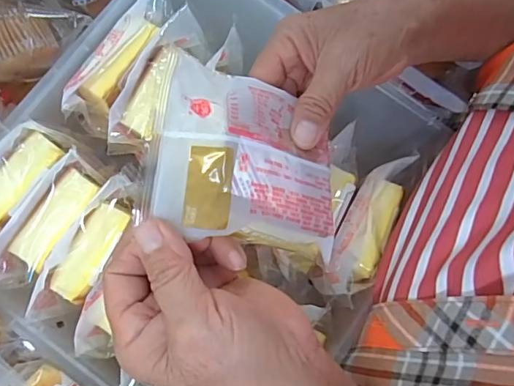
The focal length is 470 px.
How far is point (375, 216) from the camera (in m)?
0.312
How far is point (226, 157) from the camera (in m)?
0.238
